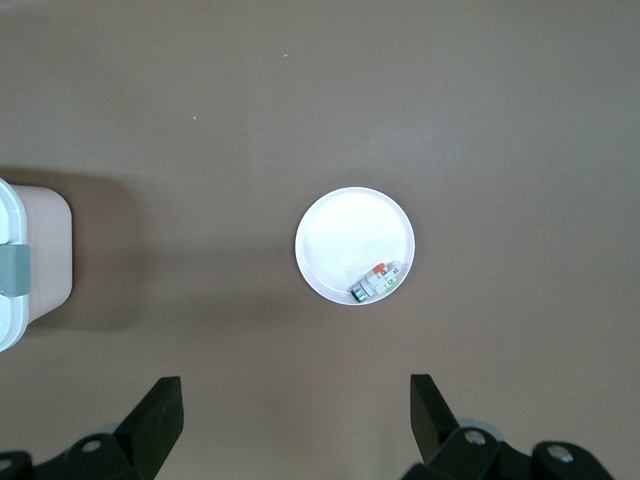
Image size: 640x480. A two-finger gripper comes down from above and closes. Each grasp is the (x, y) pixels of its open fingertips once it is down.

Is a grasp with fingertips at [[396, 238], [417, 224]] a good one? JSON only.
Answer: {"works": true}

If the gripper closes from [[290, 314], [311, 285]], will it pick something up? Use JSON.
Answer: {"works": false, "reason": "finger_hits_object"}

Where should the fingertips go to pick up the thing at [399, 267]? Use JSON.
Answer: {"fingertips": [[295, 271], [314, 263]]}

